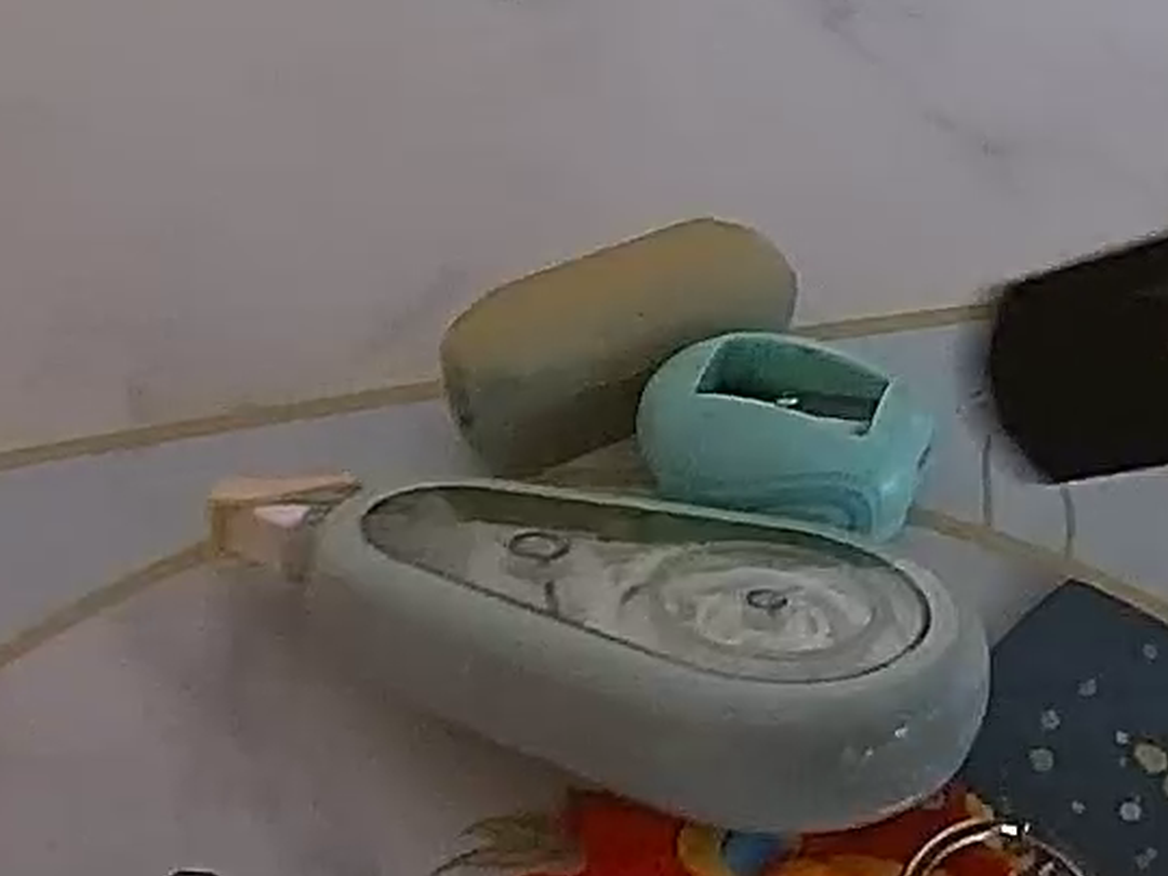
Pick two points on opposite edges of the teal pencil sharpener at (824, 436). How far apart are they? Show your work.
Actual size ≈ 3.9 cm
Opposite edges: (641, 397), (927, 459)
Size in pixels = √((927 − 641)² + (459 − 397)²) = 293 px
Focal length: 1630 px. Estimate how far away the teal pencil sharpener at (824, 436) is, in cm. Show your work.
Depth = focal length × actual size / size in pixels = 1630 × 3.9 / 293 = 21.7 cm
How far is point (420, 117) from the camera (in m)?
0.285
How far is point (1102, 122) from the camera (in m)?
0.298
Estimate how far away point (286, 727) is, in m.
0.200
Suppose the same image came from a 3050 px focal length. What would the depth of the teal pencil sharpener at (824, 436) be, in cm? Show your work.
Depth = focal length × actual size / size in pixels = 3050 × 3.9 / 293 = 40.6 cm
